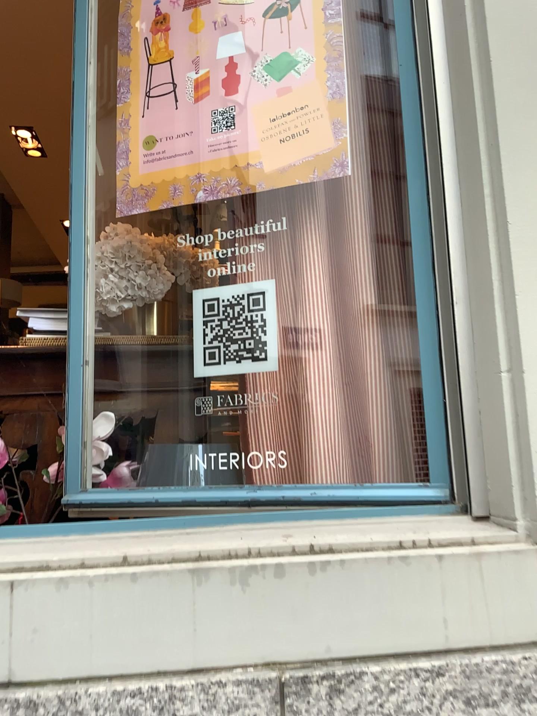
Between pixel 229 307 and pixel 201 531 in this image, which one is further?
pixel 229 307

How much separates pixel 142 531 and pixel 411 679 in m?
0.45

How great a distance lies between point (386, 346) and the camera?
1441 millimetres

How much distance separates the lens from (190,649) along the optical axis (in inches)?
33.2

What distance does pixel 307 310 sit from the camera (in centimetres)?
139

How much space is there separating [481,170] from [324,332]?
0.50 m

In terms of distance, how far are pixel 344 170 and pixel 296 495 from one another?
78 centimetres

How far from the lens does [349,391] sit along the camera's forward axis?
142 cm

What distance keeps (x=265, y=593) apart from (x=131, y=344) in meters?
1.01

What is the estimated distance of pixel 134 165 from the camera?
1.51 meters

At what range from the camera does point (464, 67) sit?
3.61 feet

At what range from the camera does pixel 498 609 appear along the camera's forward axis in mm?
899

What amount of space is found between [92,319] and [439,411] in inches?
38.9

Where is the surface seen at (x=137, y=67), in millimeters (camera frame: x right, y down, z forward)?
(-338, -735, 1551)

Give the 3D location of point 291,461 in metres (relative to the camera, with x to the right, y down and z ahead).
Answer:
(0.06, 0.26, 1.41)

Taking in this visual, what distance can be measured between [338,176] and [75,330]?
0.82 meters

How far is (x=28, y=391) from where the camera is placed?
1684 mm

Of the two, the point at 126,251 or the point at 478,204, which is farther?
the point at 126,251

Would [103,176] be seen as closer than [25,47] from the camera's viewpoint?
Yes

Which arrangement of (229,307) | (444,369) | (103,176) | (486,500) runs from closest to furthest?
1. (486,500)
2. (444,369)
3. (229,307)
4. (103,176)

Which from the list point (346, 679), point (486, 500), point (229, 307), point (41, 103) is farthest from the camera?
point (41, 103)

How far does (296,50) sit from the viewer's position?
1.41 m

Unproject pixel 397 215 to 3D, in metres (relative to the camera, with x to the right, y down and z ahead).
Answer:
(0.34, -0.35, 1.57)
